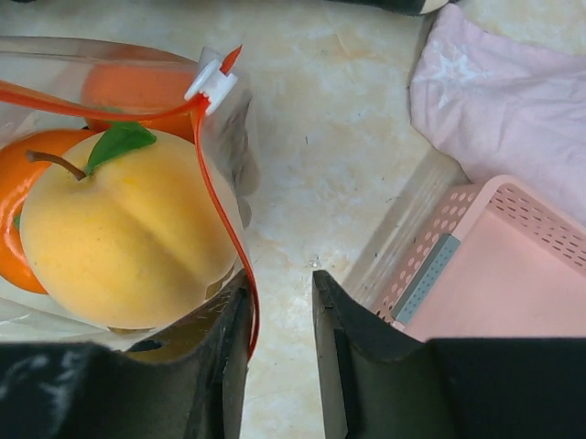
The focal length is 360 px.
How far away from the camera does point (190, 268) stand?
145mm

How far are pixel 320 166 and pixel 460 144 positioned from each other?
13.0 cm

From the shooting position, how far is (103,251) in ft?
0.43

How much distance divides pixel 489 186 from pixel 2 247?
0.31m

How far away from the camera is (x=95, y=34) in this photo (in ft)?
1.03

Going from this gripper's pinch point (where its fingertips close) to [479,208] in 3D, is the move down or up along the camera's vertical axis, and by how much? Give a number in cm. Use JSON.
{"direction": "up", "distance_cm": 3.1}

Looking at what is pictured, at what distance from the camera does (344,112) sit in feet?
1.13

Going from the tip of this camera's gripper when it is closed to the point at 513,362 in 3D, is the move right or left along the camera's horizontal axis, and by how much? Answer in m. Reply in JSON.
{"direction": "right", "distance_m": 0.024}

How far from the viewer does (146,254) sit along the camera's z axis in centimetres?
13.6

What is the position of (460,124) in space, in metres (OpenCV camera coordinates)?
(0.151, -0.088, 0.322)

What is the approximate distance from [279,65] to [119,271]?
0.866 ft

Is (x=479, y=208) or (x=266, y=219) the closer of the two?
(x=479, y=208)

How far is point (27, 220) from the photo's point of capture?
133 mm

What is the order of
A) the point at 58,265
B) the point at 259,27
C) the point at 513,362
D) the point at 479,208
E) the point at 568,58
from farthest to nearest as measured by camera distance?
the point at 568,58, the point at 259,27, the point at 479,208, the point at 58,265, the point at 513,362

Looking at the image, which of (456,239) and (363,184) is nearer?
(456,239)

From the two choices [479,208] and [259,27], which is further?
[259,27]

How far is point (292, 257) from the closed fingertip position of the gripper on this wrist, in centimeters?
20.6

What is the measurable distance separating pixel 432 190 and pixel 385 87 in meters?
0.11

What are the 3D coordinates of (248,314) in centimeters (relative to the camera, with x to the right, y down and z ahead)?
(-1.4, 2.9, 11.4)

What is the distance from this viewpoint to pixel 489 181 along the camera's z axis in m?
0.28

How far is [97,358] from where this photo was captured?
0.03 meters

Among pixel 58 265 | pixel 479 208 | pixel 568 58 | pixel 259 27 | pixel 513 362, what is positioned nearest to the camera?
pixel 513 362

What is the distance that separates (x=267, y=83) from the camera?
1.094 ft

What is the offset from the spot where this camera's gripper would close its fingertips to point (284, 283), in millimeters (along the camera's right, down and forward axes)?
(-5, 40, 207)

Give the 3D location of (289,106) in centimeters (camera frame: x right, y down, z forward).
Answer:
(-0.3, -10.9, 33.8)

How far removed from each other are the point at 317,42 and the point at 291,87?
0.05 m

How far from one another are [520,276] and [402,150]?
18.7cm
